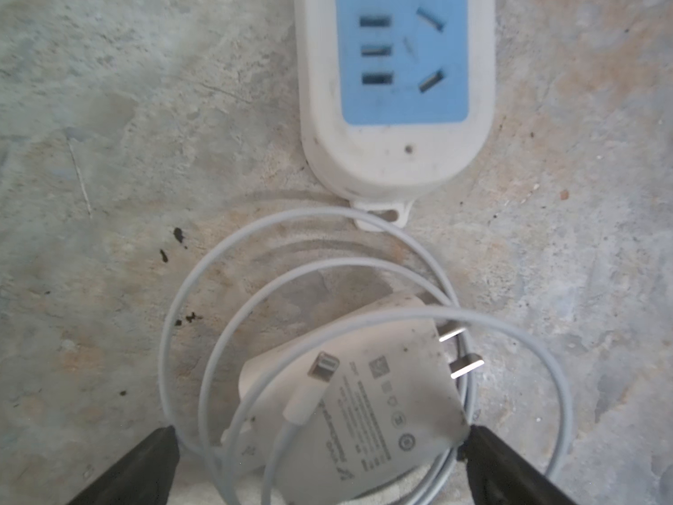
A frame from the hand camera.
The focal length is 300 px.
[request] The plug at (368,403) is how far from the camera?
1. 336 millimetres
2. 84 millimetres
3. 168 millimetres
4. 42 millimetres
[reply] 2. 84 millimetres
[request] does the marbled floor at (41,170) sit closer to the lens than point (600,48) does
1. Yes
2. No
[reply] 1. Yes
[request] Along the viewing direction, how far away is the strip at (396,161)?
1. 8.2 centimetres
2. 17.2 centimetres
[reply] 1. 8.2 centimetres
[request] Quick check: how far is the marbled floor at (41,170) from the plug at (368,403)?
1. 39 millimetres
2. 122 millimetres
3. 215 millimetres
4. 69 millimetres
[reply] 2. 122 millimetres
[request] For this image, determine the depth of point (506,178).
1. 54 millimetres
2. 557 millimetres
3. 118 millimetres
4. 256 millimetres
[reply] 3. 118 millimetres
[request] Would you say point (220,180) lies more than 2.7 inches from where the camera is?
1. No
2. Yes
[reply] 2. Yes
